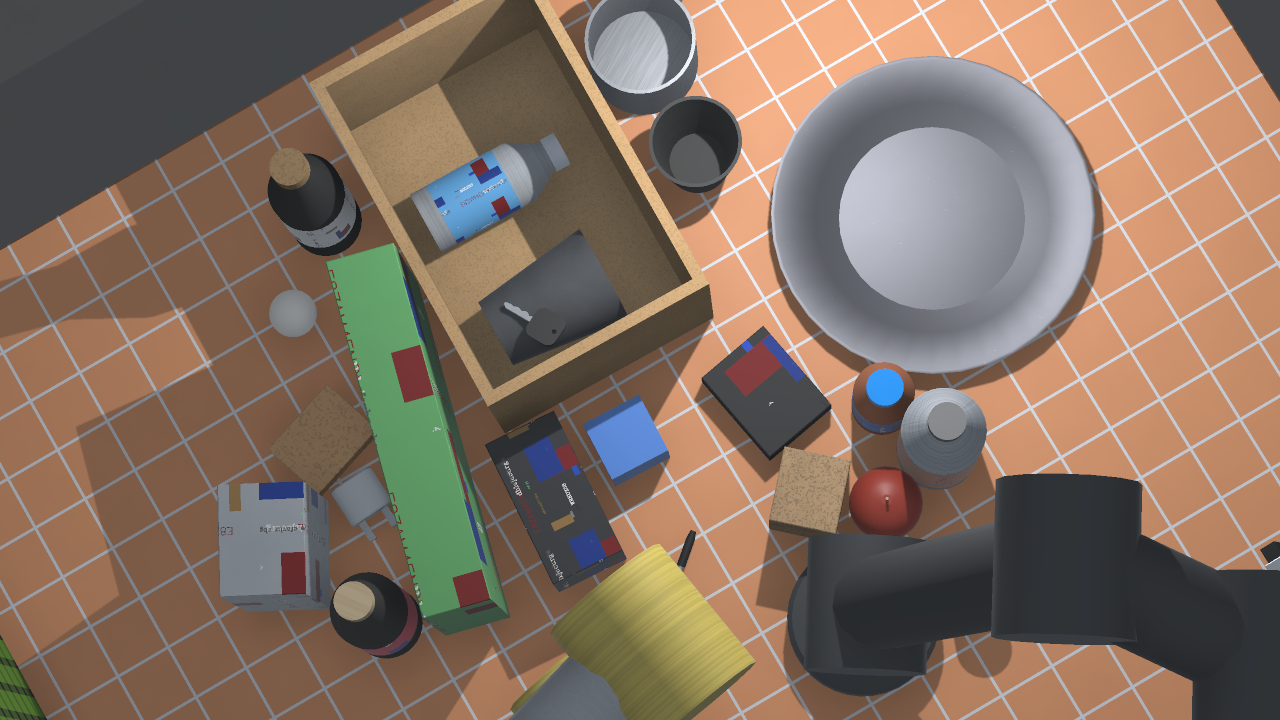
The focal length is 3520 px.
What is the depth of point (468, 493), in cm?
282.6
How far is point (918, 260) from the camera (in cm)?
294.6
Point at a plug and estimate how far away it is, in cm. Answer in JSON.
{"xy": [363, 500], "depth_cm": 292.4}
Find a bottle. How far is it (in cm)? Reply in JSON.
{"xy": [941, 438], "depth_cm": 274.2}
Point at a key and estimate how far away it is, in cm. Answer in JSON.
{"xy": [541, 324], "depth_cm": 286.8}
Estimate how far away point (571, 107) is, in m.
2.978
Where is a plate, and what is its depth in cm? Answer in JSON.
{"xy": [933, 214], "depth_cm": 295.1}
